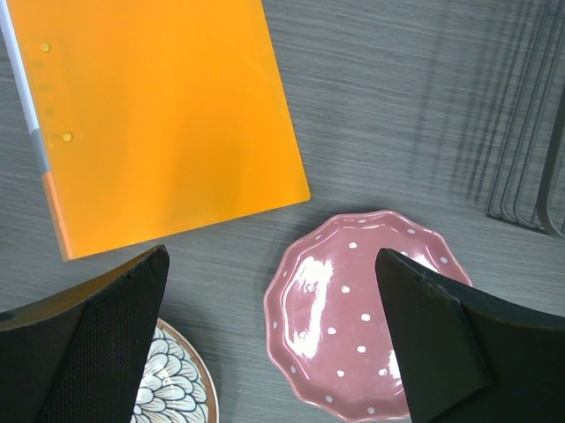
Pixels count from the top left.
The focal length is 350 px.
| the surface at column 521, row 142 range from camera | 30.5 cm |
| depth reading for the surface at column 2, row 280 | 34.0 cm |
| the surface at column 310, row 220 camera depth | 33.9 cm |
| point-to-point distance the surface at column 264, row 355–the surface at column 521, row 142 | 31.0 cm |
